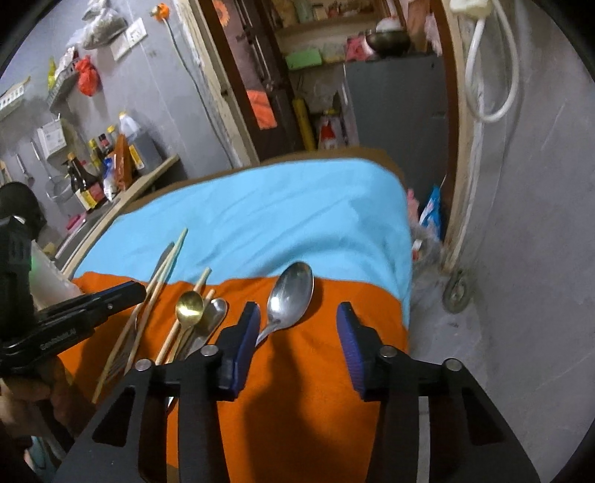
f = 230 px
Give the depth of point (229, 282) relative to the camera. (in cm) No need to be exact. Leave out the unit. 18
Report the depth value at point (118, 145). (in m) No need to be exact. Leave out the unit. 0.54
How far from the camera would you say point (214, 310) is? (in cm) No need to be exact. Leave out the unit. 16
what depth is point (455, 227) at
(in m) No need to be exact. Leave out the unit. 0.71
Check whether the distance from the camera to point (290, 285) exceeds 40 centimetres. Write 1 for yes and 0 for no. 0
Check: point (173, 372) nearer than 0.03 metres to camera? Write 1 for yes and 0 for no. 0
